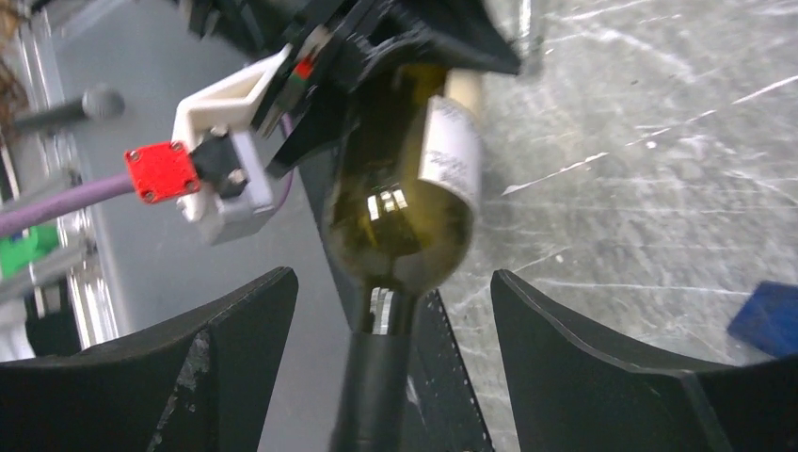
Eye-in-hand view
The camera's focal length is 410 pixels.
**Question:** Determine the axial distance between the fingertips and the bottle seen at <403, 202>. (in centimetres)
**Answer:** 4.1 cm

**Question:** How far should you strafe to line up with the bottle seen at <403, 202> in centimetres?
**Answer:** right: 0.4 cm

